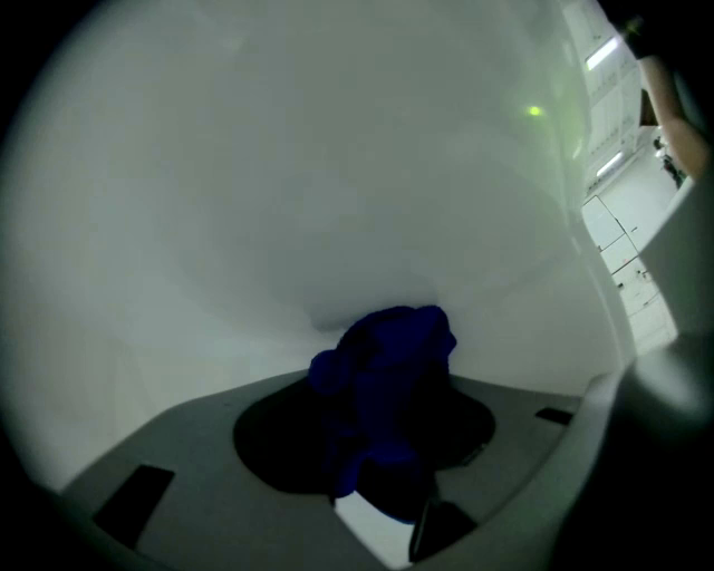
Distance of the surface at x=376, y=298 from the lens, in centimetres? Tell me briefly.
The camera sees the surface at x=376, y=298 at a depth of 9.5 centimetres.

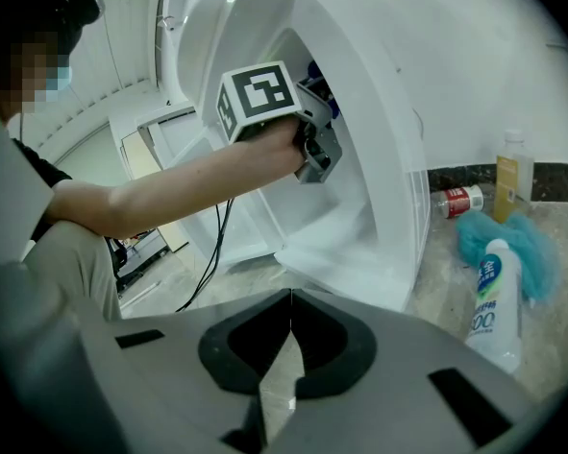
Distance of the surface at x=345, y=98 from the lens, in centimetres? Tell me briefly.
The camera sees the surface at x=345, y=98 at a depth of 9.2 centimetres.

